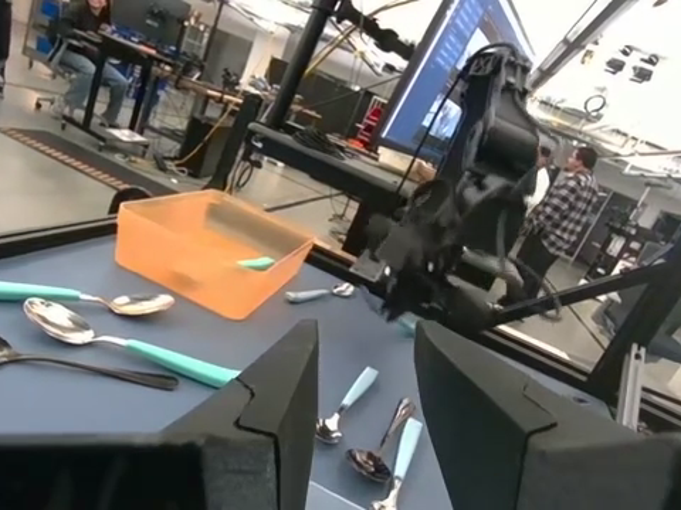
Estimate how far pixel x=315, y=139 lies from pixel x=94, y=401 in the physical scene. Give it in cm. Answer: 100 centimeters
quick check: pixel x=304, y=67 or pixel x=158, y=248 closer to cam? Answer: Pixel x=158, y=248
What depth does the camera see pixel x=94, y=401 at? Give it in cm. Answer: 32 centimeters
which is nearer, pixel x=17, y=190 or pixel x=315, y=139 Answer: Pixel x=315, y=139
